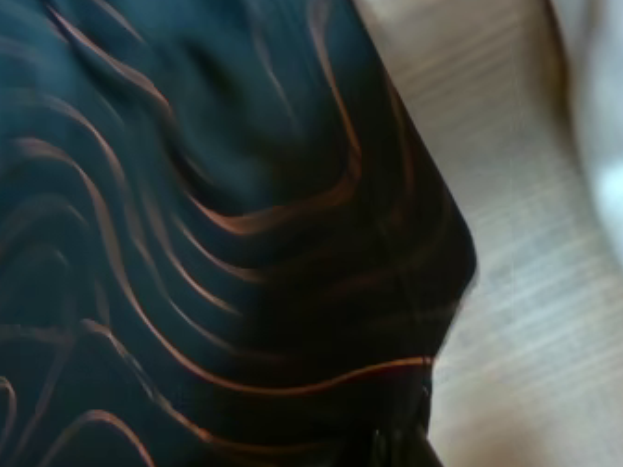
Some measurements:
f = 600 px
Distance, the spot at pixel column 216, row 73 to the spot at pixel column 223, row 212 (centimetres)? No need to be exact. Number only.
=> 5
I'm wondering how far the spot at pixel column 47, row 208 is from the spot at pixel column 240, row 254. Use centimetres. No need to be exact. Number only.
=> 7
Report the depth value at the spot at pixel column 102, row 162. Use centimetres. No need to be exact. Number only.
=> 22
